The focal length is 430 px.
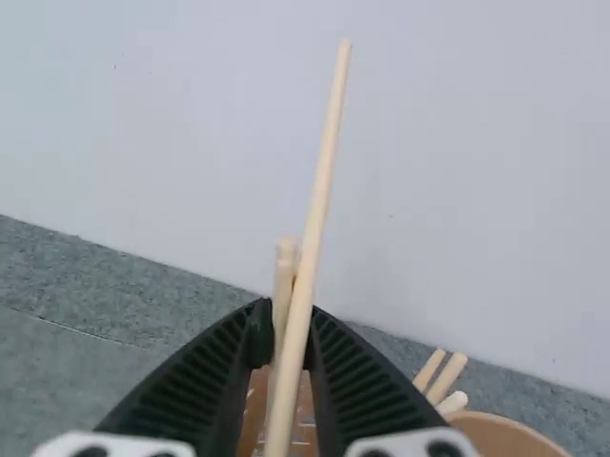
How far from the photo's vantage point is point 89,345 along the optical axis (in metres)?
0.342

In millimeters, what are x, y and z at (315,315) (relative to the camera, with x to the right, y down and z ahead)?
(4, 25, 120)

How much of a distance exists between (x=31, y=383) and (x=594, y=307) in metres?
0.486

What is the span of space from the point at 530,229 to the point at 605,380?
0.690 ft

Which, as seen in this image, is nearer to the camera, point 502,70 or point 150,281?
point 502,70

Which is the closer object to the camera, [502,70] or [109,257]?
[502,70]

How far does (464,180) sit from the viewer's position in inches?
14.52

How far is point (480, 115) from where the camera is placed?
13.24 inches

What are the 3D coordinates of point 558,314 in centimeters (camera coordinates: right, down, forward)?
(25.3, 8.8, 42.8)

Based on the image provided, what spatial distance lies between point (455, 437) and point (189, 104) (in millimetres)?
345

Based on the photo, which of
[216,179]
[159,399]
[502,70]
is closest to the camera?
[159,399]

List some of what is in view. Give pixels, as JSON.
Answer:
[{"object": "chopstick", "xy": [324, 162]}]

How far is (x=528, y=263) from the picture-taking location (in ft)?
1.323

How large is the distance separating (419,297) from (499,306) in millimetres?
78

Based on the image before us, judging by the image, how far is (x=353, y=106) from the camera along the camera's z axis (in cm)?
34.6

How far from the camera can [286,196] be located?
40.3cm

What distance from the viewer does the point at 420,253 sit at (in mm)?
415

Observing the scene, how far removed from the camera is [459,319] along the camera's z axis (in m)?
0.448
